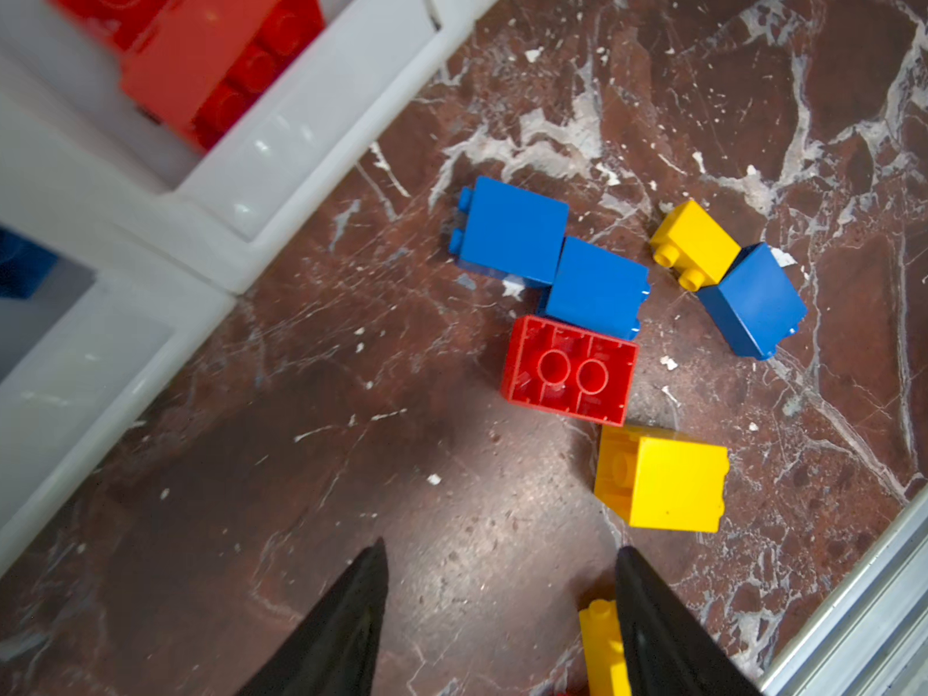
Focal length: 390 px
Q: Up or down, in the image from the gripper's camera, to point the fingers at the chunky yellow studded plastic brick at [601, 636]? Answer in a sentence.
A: In this camera frame, the fingers aim at the chunky yellow studded plastic brick at [601, 636] once they move down.
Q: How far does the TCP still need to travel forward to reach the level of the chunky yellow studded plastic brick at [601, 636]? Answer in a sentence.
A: To be level with the chunky yellow studded plastic brick at [601, 636], the gripper must still advance 30 mm.
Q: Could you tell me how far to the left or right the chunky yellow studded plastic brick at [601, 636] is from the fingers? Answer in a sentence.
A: Centering the tool tip on the chunky yellow studded plastic brick at [601, 636] calls for a sideways translation of 42 mm right.
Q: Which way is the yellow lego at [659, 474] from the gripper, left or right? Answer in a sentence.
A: To grasp the yellow lego at [659, 474], the jaws have to slide right.
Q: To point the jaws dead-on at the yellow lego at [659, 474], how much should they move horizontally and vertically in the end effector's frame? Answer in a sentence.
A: Aligning the claw with the yellow lego at [659, 474] in the end effector's frame takes 62 mm right and 21 mm down.
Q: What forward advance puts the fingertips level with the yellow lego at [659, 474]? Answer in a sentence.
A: Along the tool axis, the yellow lego at [659, 474] sits beyond the tool tip by 51 mm.
